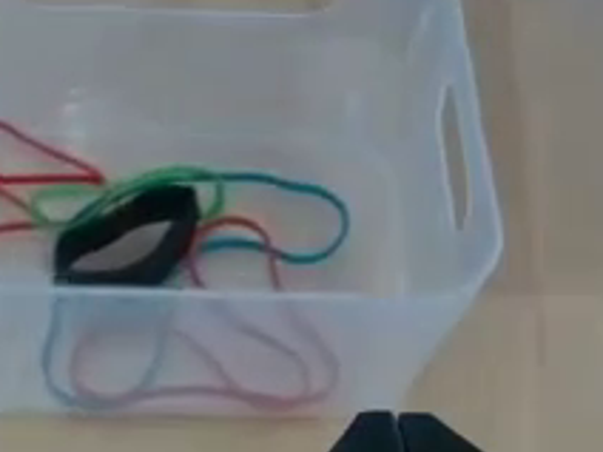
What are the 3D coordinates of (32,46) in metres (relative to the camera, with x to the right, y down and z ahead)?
(-0.098, -0.065, 0.340)

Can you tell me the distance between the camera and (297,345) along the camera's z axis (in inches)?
9.95

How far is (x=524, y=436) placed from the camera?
29.7 cm

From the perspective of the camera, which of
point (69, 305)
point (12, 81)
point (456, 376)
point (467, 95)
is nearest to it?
point (69, 305)

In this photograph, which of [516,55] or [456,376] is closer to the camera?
[456,376]

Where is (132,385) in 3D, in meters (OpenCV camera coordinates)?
(-0.051, 0.048, 0.275)

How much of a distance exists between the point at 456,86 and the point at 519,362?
0.318ft

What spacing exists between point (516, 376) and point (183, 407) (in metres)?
0.11

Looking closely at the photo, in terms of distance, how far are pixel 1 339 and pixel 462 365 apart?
0.15 m

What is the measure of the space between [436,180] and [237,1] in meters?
0.16

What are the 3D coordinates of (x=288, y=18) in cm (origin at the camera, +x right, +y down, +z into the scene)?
(-0.5, -7.3, 33.5)

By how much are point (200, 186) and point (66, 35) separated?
7.2 cm

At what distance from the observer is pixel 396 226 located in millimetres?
346

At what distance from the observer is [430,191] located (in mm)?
317

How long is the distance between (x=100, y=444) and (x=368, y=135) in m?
0.16

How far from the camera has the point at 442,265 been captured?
30.1 cm

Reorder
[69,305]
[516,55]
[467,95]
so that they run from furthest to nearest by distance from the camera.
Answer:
[516,55] > [467,95] > [69,305]

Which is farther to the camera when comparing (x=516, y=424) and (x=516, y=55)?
(x=516, y=55)

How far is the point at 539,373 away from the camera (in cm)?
31.3

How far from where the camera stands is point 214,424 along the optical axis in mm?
291

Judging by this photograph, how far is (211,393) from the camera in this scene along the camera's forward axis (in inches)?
11.10

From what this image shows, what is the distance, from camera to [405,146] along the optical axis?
0.35m

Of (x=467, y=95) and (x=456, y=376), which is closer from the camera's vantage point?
(x=467, y=95)
